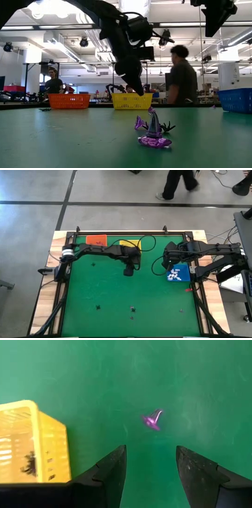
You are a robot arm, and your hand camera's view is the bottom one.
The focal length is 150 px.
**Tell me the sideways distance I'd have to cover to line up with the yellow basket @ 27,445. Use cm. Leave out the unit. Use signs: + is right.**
-13.5

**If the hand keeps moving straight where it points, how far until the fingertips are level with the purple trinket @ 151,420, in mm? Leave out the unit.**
53

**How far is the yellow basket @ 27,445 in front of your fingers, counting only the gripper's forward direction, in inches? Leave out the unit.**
2.1

